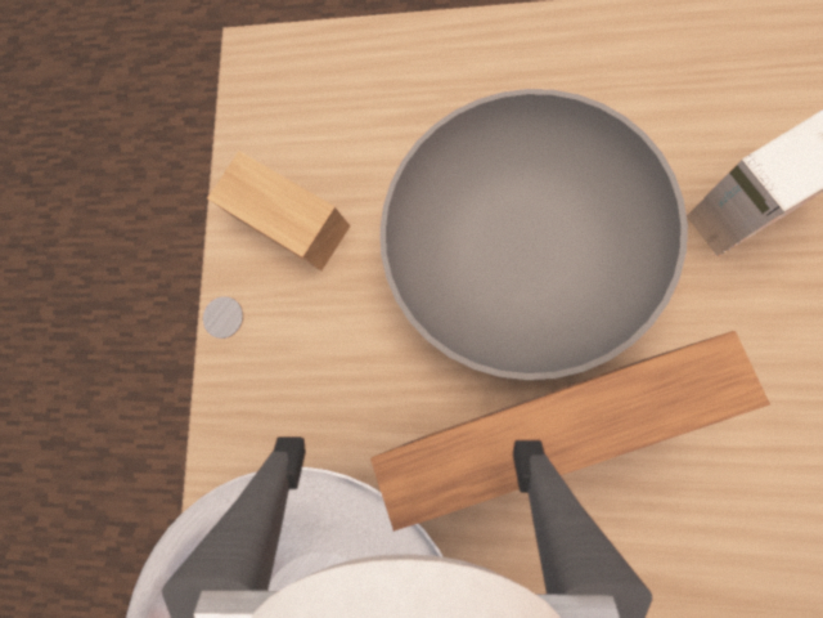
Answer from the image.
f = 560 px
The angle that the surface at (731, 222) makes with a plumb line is 0°.
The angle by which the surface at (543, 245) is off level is 0°.
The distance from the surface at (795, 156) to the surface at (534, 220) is 12.6 cm.
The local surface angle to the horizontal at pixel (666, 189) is 77°.
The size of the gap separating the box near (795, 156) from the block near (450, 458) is 6.8 cm.
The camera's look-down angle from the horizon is 77°.
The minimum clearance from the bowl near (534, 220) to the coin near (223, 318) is 10.6 cm.
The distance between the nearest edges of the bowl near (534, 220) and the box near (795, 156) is 1.7 cm.
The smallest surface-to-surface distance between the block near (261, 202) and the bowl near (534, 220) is 3.2 cm.
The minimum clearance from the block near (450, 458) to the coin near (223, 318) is 12.6 cm.
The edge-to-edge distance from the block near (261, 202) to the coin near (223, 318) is 4.3 cm.
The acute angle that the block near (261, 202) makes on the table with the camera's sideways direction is 32°.
